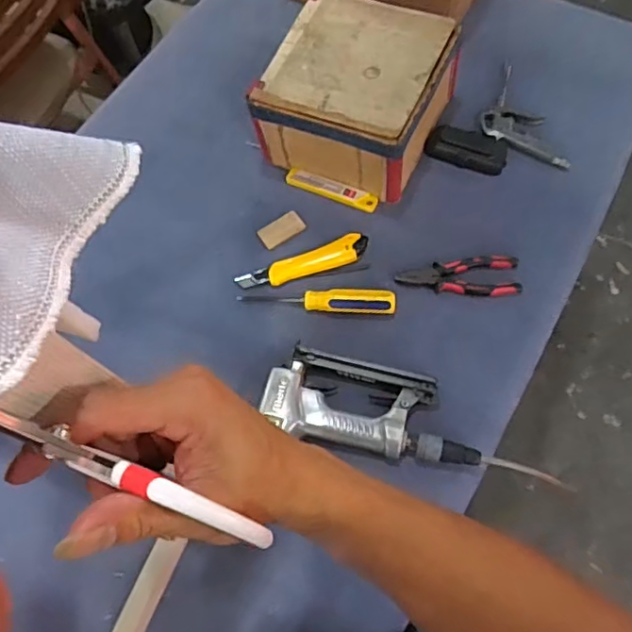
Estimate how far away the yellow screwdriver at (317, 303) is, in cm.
74.3
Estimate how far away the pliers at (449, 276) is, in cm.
74.7
